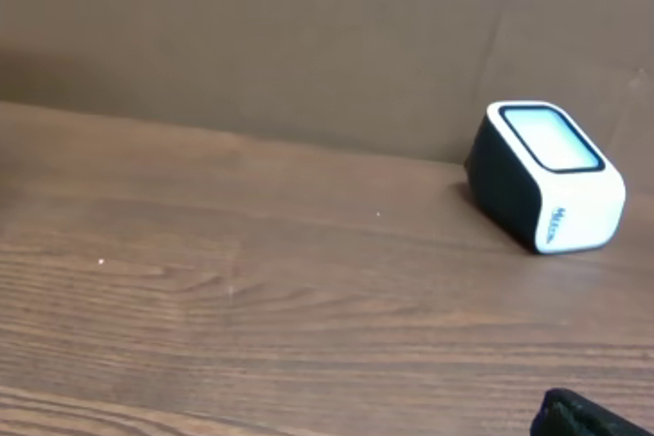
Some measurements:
The scanner width? 14.5 cm.
Report the depth value at the scanner. 45.7 cm.
